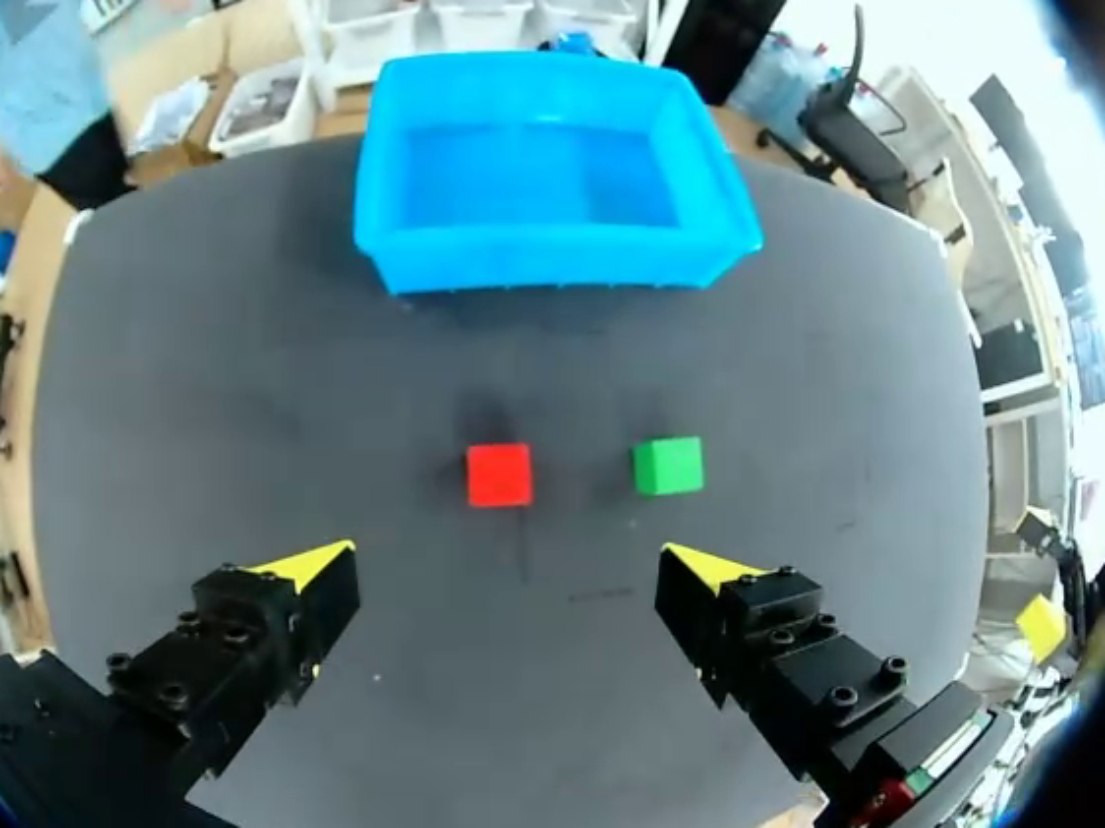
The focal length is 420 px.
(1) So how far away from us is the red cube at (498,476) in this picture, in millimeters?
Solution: about 208 mm
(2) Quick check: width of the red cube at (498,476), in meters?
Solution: about 0.033 m
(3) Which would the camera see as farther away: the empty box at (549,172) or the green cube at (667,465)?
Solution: the empty box
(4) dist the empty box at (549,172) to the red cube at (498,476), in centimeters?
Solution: about 22.2 cm
